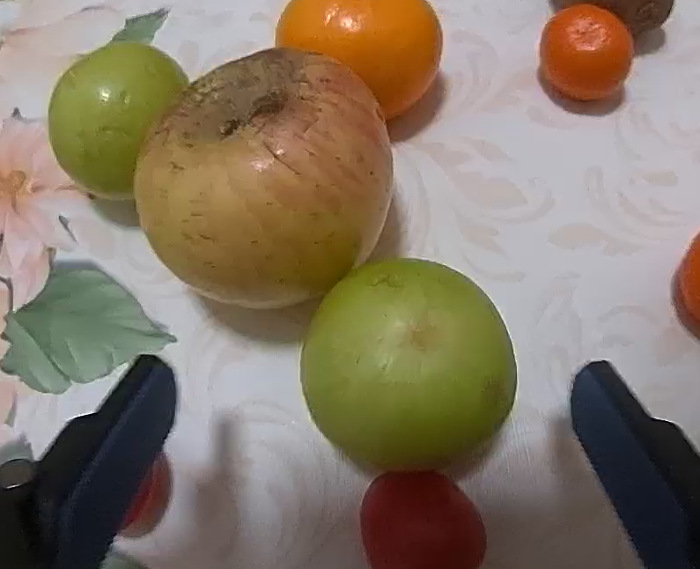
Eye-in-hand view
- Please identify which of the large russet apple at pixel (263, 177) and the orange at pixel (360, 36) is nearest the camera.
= large russet apple
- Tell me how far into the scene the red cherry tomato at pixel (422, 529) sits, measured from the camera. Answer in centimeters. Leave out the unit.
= 11.7
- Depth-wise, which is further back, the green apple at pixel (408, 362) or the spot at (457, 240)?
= spot at (457, 240)
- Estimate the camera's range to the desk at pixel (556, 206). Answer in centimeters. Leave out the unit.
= 17.2
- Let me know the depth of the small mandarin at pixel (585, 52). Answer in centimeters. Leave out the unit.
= 16.8
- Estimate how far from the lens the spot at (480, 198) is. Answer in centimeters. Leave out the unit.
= 17.6
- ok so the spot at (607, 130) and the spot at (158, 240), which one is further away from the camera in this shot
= spot at (607, 130)
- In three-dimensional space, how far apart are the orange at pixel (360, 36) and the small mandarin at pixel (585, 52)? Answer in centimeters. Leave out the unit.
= 8.2
